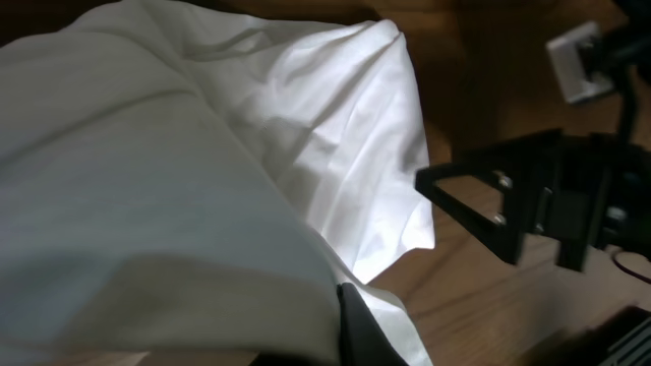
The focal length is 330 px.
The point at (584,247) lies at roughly 6.7in from the camera.
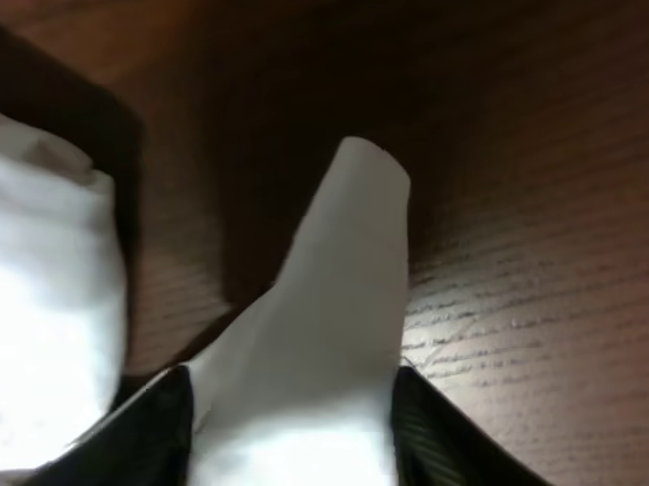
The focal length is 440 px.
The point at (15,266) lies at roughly 3.4in from the camera.
